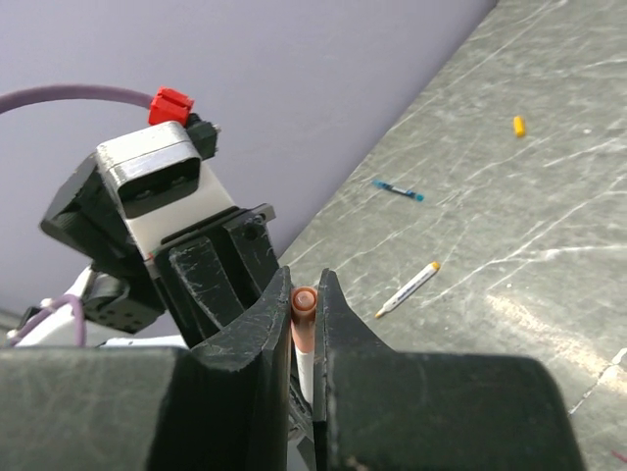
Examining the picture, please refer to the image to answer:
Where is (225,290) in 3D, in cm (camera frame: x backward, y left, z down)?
(-20.4, 5.0, 3.0)

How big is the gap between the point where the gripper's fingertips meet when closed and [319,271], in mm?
516

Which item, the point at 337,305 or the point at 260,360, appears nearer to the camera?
the point at 260,360

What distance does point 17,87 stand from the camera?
0.497m

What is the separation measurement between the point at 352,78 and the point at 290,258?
0.350m

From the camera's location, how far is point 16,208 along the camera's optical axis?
54.8 centimetres

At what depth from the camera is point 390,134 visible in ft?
2.417

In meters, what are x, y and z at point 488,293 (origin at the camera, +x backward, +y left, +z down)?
(-0.466, -0.203, 0.073)

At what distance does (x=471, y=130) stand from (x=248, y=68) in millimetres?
371

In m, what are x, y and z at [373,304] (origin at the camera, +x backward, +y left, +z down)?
(-0.561, -0.077, 0.103)

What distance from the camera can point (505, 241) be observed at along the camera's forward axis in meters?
0.486

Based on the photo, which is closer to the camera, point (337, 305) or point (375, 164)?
point (337, 305)

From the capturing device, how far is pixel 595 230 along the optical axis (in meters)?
0.427

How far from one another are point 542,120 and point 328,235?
376mm

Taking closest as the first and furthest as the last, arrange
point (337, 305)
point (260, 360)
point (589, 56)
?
1. point (260, 360)
2. point (337, 305)
3. point (589, 56)

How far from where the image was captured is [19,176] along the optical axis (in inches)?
21.10

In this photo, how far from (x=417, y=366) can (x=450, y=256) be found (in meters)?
0.518

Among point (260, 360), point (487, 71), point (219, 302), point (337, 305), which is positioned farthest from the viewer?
point (487, 71)

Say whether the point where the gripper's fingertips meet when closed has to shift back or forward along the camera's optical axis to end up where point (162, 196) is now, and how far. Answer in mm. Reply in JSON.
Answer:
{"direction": "forward", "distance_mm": 49}

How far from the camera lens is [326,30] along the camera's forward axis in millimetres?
647

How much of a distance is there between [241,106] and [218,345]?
0.613m

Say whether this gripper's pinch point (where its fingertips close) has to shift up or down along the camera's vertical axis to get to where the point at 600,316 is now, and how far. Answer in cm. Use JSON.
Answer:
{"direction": "down", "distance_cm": 6.5}

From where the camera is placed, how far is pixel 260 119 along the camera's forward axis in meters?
0.657

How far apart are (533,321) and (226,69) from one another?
0.549 m

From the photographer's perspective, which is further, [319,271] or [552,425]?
[319,271]

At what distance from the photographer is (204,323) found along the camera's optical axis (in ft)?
0.697

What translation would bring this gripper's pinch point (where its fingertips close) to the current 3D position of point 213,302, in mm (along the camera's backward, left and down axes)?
(-51, 51, 17)
